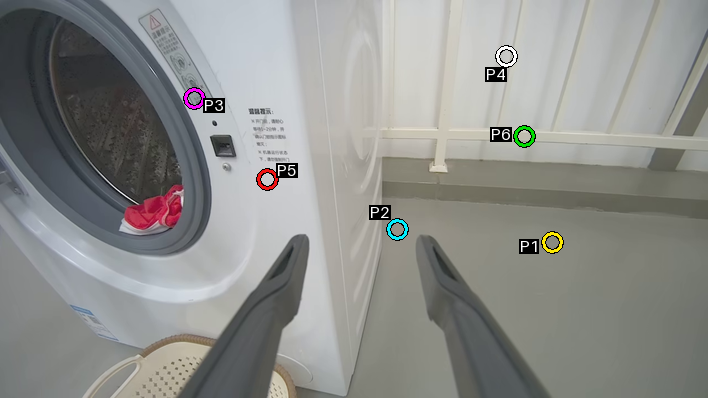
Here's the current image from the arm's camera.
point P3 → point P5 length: 10.3 centimetres.
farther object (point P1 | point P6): Point P6.
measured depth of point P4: 90.2 centimetres.
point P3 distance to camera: 24.9 centimetres.
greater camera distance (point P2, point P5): Point P2.
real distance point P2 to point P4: 70.4 centimetres.
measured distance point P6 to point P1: 38.8 centimetres.
